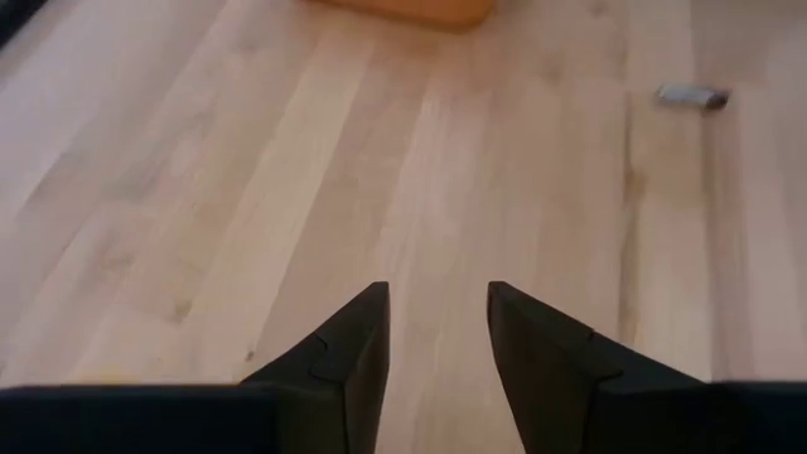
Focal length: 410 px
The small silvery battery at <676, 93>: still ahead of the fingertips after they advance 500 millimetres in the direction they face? No.
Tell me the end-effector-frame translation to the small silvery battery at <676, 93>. Using the gripper's own axes, the move from the fingertips to the small silvery battery at <676, 93> is 18.2 centimetres to the right, 4.9 centimetres up and 21.0 centimetres forward.
